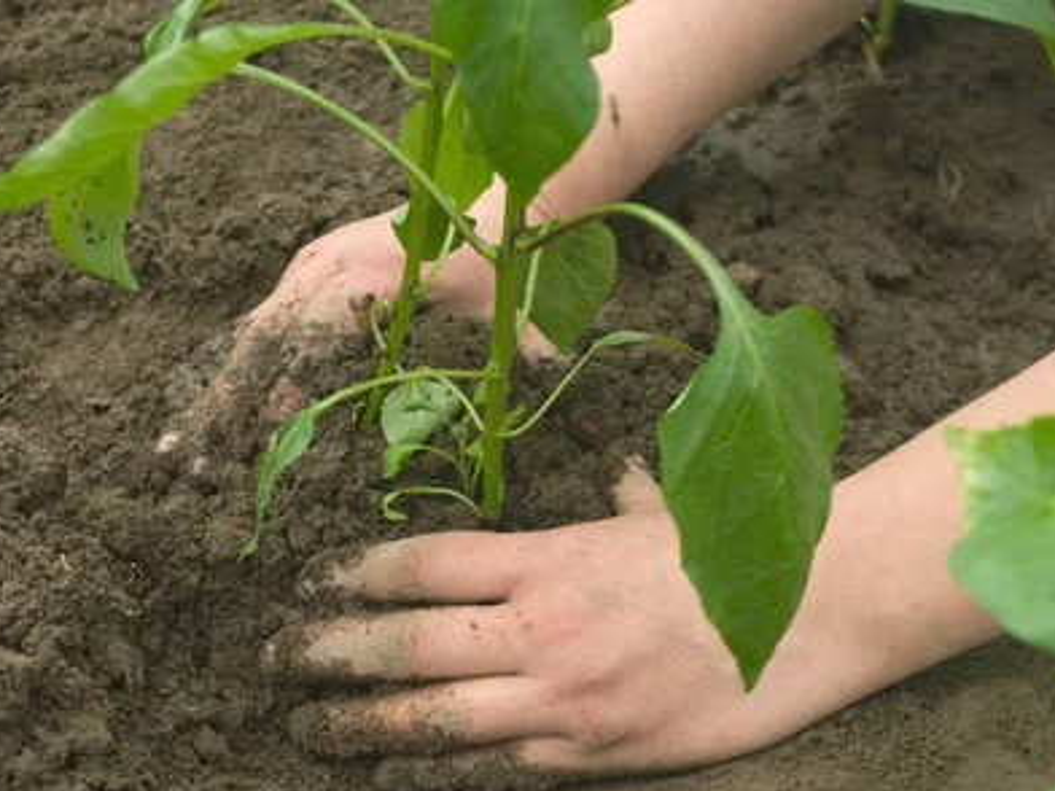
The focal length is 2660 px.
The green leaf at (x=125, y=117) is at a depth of 33.1 in.
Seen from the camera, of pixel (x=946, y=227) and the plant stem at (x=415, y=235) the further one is pixel (x=946, y=227).
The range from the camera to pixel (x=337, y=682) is 41.6 in.
